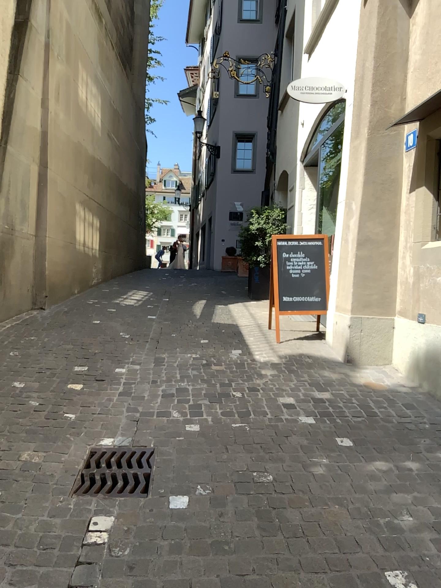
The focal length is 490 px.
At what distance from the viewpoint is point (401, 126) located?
4371mm

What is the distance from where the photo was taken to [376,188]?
4.50 meters

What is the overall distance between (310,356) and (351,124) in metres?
2.33

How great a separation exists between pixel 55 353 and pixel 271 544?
303 centimetres

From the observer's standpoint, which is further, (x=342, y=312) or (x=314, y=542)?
(x=342, y=312)

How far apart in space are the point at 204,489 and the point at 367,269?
282cm

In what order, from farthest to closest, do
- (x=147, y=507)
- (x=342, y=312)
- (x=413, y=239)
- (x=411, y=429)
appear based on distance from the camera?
(x=342, y=312) > (x=413, y=239) > (x=411, y=429) > (x=147, y=507)

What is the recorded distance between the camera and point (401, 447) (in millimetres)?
2914

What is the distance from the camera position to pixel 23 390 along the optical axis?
11.7 feet

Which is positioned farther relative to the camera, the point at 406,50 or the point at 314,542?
the point at 406,50

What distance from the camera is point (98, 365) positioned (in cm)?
428

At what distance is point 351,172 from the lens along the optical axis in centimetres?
478

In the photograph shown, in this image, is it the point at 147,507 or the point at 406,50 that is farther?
the point at 406,50

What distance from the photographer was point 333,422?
3254 millimetres

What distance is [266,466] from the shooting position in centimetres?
267

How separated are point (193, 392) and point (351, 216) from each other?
7.54 ft

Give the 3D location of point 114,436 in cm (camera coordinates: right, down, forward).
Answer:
(-64, 87, 297)

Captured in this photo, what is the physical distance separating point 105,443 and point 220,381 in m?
1.37

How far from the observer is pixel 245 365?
4.49 metres

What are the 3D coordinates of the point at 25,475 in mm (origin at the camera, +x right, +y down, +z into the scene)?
(-990, 924, 2482)

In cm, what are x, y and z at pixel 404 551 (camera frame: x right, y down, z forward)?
(74, 105, 200)

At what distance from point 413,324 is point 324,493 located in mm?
2360

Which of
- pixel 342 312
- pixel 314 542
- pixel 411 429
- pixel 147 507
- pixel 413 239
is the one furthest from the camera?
pixel 342 312
